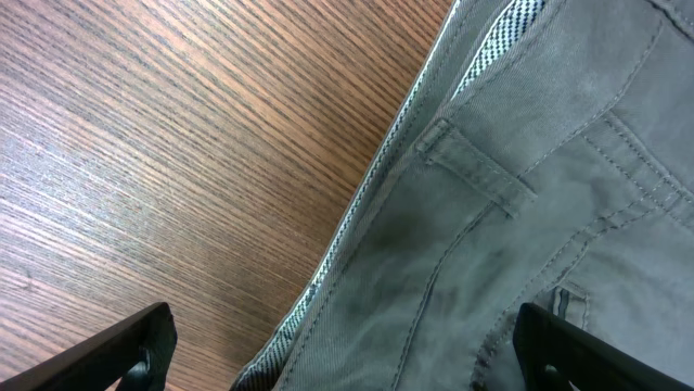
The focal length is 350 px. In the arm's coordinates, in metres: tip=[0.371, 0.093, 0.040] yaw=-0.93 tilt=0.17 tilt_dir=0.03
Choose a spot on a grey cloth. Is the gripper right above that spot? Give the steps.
Grey cloth: at (522, 205)
Spot straight below the gripper: (333, 239)
Offset right in the picture ≈ 0.080 m
Offset up in the picture ≈ 0.013 m
Picture right, in the arm's axes = (cos(yaw), sin(yaw)) = (cos(-0.93), sin(-0.93)) = (0.598, -0.802)
Picture up, in the arm's axes = (-sin(yaw), cos(yaw)) = (0.802, 0.598)
Move = offset right × picture right + offset up × picture up = 0.080 × (0.598, -0.802) + 0.013 × (0.802, 0.598) = (0.058, -0.056) m
Goal = tip + move = (0.371, 0.093) + (0.058, -0.056) = (0.429, 0.037) m
Distance to move = √(0.058² + (-0.056)²) = 0.081 m
Lined up (within 0.02 m)? 0.081 ≥ 0.02, so no
